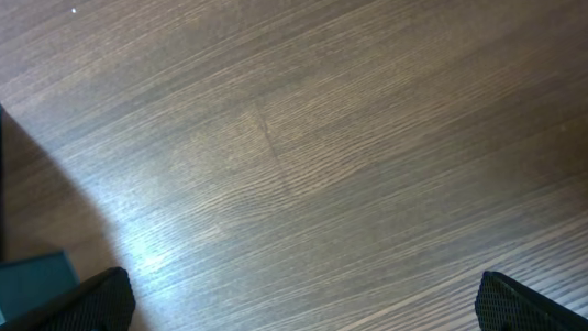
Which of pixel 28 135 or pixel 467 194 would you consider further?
pixel 28 135

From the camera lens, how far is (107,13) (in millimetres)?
368

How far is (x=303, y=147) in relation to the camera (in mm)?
334

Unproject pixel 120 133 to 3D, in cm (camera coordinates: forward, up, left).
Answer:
(35.9, 3.2, 17.3)

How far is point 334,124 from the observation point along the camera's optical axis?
13.05 inches

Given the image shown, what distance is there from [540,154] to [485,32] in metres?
0.12

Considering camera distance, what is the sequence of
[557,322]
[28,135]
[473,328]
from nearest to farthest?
1. [557,322]
2. [473,328]
3. [28,135]

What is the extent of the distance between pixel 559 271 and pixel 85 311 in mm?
357

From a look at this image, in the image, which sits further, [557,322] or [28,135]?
[28,135]

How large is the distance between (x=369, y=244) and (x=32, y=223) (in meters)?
0.34

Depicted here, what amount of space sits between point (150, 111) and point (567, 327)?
1.181ft

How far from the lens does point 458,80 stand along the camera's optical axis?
12.55 inches

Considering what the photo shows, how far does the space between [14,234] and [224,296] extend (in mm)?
226

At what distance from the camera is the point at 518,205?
1.004 feet

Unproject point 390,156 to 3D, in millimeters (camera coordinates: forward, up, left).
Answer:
(323, 8, -89)

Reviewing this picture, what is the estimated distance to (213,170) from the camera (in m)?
0.34

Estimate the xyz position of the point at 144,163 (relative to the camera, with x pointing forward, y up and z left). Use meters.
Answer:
(0.354, 0.002, 0.146)

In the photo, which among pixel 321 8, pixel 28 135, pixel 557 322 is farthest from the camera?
pixel 28 135

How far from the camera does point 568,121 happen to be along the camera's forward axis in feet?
1.00

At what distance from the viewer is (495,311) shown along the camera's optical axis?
0.09 metres

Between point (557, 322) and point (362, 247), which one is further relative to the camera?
point (362, 247)

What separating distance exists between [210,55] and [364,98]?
156 mm

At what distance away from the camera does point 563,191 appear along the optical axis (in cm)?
30.2
